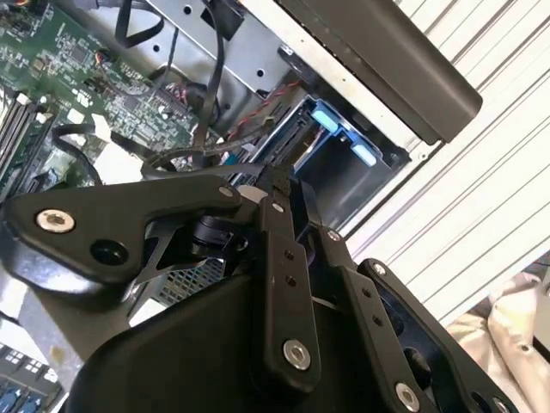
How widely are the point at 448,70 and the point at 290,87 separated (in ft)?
0.335

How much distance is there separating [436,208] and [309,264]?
0.319m

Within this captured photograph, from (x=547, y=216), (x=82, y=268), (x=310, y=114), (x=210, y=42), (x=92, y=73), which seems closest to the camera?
(x=82, y=268)

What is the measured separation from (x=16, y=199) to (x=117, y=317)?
3.1 centimetres

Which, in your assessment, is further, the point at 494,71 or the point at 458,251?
the point at 458,251

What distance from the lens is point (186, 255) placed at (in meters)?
0.104

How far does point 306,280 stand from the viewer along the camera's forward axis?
86 millimetres

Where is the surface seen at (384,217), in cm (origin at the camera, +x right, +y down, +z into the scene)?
(12.7, 1.3, 39.3)

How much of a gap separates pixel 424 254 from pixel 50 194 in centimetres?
41.5

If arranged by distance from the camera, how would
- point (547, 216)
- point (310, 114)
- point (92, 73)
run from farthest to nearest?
1. point (547, 216)
2. point (92, 73)
3. point (310, 114)

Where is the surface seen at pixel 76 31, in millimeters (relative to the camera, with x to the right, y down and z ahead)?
(-175, -154, 296)

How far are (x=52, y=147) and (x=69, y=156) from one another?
0.66 inches

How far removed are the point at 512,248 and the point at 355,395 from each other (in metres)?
0.434

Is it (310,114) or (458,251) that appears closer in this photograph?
(310,114)

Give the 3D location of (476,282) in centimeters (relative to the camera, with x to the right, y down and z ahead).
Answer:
(25.8, 9.8, 43.0)

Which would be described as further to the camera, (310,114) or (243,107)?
(243,107)

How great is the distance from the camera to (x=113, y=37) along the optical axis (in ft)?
1.009

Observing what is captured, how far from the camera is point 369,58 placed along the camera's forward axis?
0.165m

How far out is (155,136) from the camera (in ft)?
1.089

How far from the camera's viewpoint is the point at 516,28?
315 mm

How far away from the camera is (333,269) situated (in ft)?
0.340

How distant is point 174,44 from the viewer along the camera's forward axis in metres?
0.307

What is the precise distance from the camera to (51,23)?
294 millimetres
